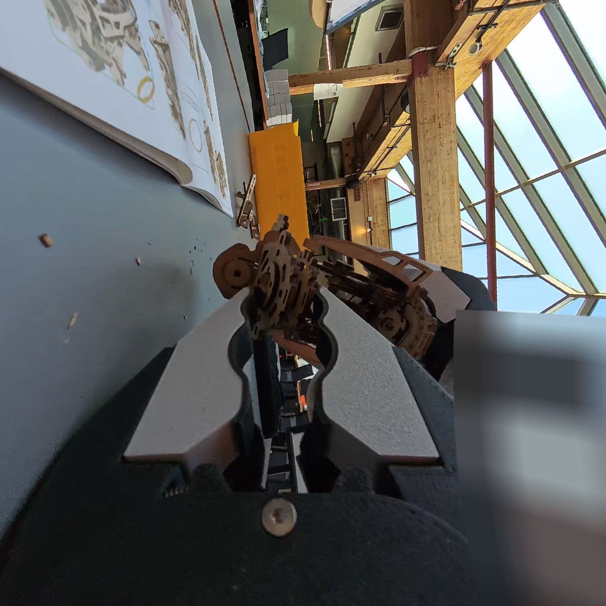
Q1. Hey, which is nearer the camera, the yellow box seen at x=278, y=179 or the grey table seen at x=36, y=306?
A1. the grey table

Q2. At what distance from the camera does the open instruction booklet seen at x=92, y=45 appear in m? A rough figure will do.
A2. 0.08 m

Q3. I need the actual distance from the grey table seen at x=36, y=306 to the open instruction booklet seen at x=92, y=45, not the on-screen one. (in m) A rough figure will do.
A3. 0.07 m

